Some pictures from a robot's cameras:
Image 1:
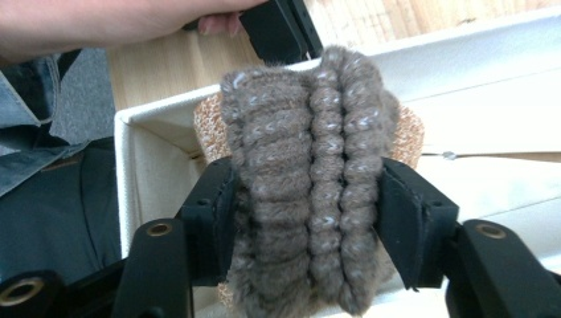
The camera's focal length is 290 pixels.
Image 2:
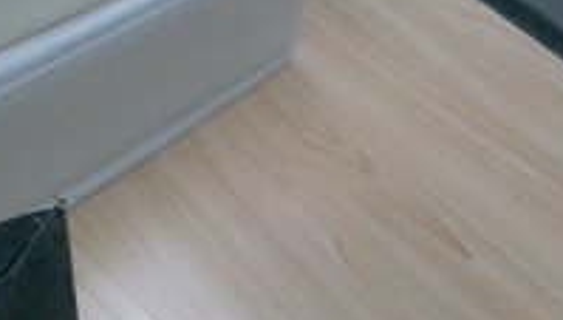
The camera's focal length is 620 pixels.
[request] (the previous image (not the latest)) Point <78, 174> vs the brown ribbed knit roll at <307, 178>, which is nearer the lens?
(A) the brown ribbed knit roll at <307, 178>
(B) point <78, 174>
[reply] A
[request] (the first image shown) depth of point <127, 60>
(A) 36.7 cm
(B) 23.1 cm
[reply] B
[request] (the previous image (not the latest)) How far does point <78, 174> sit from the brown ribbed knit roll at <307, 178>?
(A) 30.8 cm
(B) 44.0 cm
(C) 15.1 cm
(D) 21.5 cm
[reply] A
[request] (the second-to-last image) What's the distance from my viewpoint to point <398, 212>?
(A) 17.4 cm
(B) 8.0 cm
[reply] B
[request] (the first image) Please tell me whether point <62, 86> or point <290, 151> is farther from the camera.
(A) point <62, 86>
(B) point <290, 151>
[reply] A
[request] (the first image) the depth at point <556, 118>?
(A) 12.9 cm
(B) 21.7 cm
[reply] B
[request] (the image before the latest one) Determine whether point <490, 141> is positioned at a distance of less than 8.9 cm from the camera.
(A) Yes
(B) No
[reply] B
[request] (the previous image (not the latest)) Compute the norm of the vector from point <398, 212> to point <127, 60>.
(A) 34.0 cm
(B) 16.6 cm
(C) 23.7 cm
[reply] C
